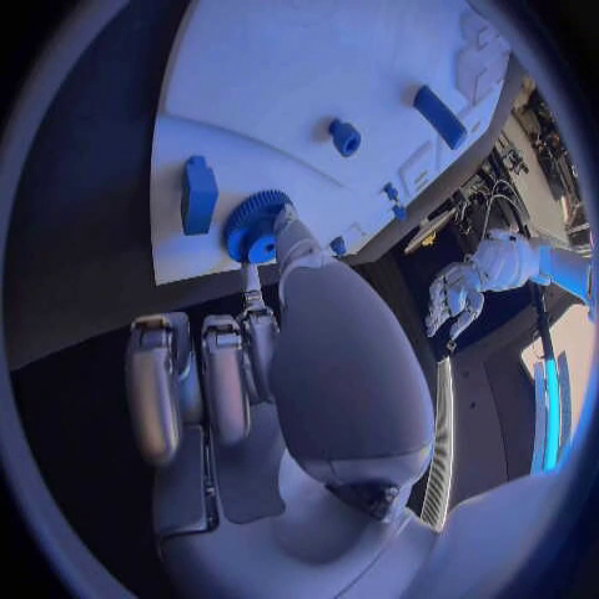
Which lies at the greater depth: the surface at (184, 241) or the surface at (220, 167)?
surface at (184, 241)
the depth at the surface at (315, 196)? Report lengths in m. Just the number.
0.137
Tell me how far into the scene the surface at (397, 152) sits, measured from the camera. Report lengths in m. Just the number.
0.128
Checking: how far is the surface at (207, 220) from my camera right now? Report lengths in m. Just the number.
0.066
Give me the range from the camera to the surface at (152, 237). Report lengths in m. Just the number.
0.079
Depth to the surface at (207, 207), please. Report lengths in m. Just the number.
0.061
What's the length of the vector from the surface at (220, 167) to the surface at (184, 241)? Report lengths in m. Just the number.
0.050
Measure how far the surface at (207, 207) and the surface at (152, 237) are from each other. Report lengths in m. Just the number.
0.053
